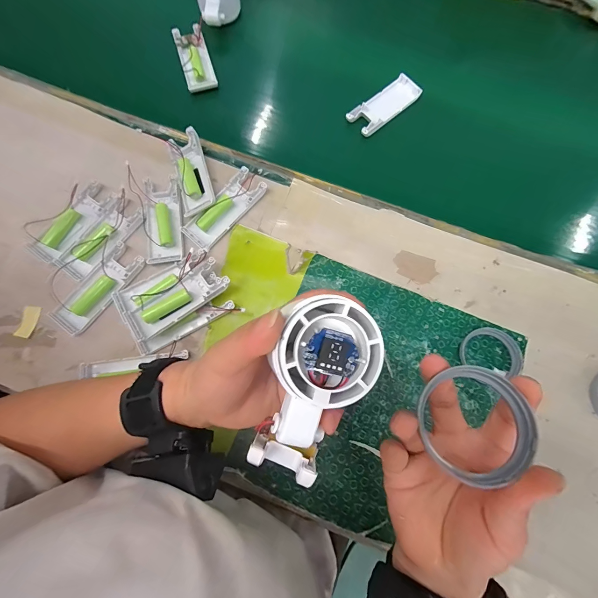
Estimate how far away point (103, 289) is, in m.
0.323
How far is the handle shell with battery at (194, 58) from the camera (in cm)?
40.8
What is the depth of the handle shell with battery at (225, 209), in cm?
35.0
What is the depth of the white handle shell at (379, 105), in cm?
40.2
